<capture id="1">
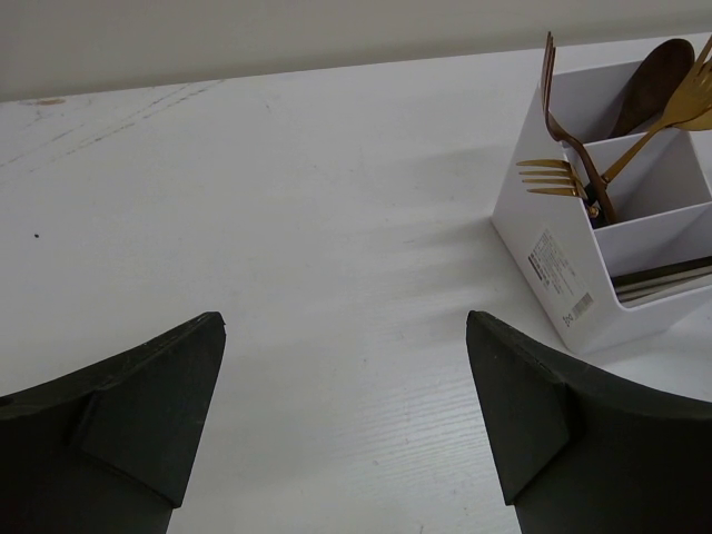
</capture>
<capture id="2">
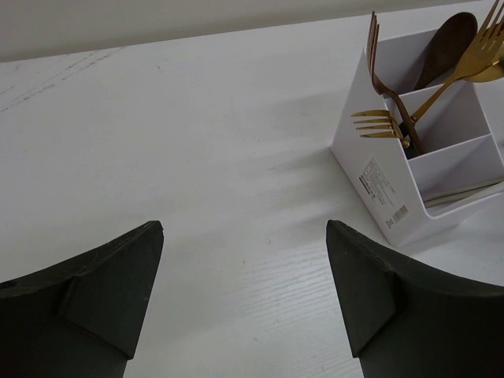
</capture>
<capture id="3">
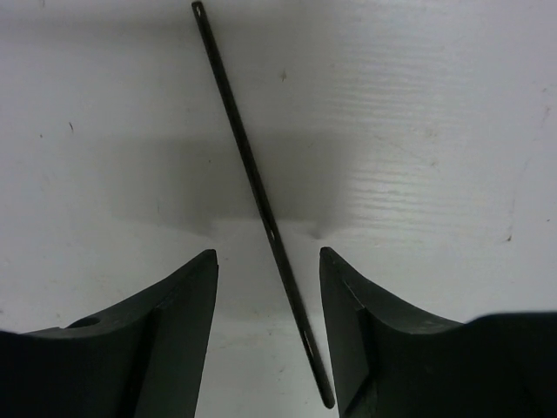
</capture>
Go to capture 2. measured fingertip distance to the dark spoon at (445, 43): 10.5 in
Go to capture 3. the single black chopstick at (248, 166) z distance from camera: 5.6 in
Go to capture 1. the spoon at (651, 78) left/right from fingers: right 8.0 in
